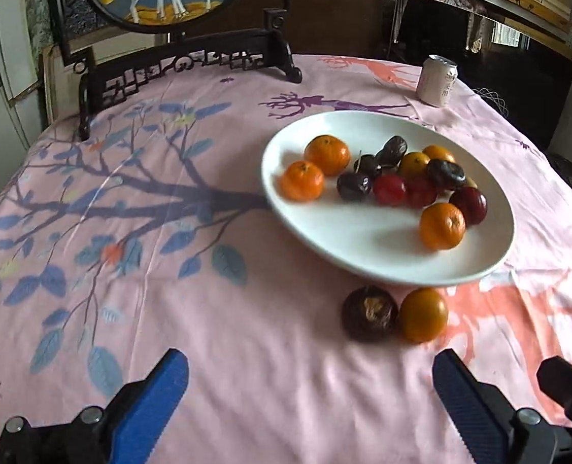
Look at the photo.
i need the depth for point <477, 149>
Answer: Estimated at 38.6 cm.
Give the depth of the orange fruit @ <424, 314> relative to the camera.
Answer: I'd estimate 18.8 cm.
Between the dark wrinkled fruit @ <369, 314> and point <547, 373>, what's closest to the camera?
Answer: That's point <547, 373>.
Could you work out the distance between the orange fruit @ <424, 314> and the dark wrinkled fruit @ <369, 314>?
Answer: Roughly 3.8 cm.
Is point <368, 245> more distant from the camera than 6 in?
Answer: yes
